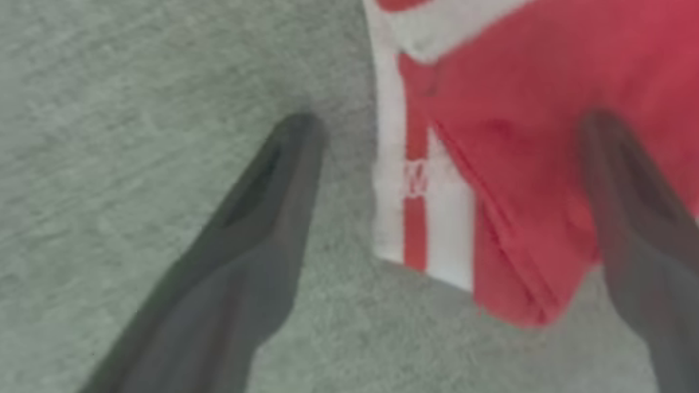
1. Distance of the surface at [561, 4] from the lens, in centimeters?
8.8 centimeters
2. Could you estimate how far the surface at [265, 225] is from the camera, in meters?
0.086 meters
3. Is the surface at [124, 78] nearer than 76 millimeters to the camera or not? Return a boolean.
false
